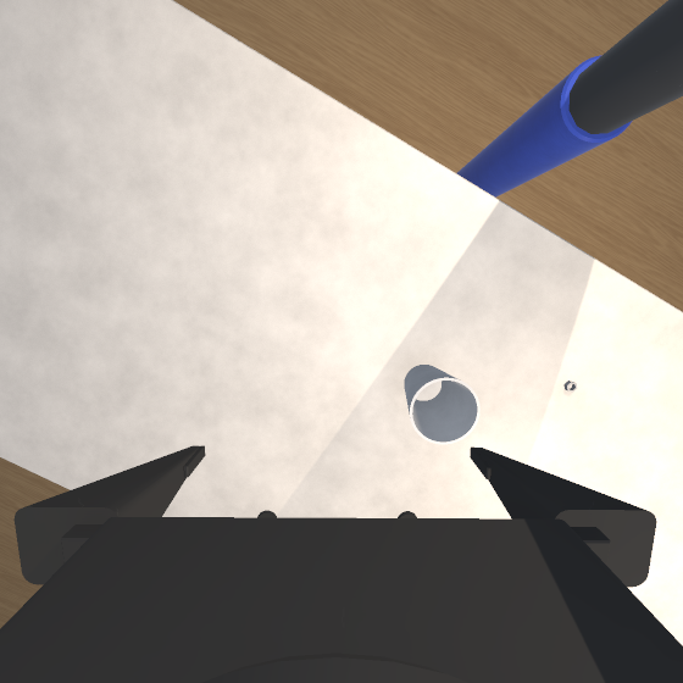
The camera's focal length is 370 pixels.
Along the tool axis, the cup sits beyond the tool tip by 30.6 cm.
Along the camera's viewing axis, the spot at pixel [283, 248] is 46.0 cm out.
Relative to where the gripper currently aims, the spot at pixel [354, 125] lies 1.8 cm to the right and 25.3 cm up.
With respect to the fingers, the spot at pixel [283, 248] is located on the left.
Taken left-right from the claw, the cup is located 13.0 cm to the right.
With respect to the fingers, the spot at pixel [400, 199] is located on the right.
